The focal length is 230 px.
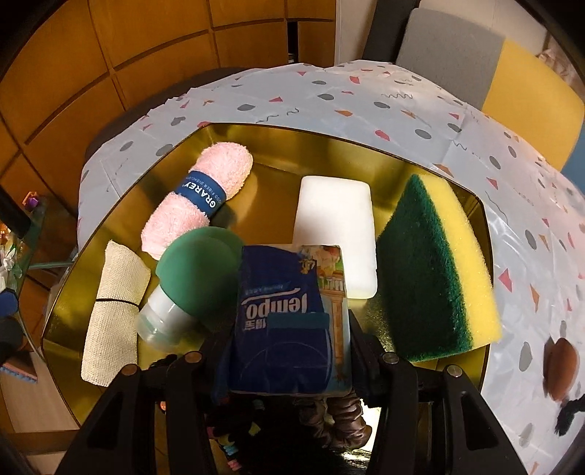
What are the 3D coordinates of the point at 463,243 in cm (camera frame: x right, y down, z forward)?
(8.5, -0.6, 8.7)

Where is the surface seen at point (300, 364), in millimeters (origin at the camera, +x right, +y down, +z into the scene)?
(4, 42, 80)

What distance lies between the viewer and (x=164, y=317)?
0.114m

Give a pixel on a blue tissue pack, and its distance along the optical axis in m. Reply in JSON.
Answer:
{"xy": [289, 314], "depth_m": 0.092}

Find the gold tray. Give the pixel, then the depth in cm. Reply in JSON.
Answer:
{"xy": [268, 204], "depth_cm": 19.3}

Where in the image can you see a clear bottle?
[183,289]

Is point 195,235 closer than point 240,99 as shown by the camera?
Yes

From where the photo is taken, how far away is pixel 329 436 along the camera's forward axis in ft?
0.295

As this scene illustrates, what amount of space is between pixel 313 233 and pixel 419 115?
1.143ft

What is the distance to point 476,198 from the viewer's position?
126mm

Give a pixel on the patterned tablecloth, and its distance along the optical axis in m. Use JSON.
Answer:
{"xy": [366, 102], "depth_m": 0.307}

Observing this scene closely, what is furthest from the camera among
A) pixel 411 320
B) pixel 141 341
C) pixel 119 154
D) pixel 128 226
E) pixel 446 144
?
pixel 119 154

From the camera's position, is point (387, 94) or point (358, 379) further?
point (387, 94)

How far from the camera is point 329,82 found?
0.359 meters

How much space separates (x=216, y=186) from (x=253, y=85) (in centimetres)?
35.8

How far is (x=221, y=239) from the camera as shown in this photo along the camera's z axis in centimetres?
14.2

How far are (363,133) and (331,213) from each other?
0.564 feet

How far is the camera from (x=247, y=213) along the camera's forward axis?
18.9 cm

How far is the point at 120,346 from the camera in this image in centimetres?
11.4

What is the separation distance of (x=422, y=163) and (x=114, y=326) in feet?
1.111

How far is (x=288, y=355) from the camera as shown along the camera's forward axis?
3.23 inches

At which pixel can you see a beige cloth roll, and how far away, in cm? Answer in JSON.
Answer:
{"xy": [113, 318], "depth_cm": 11.5}
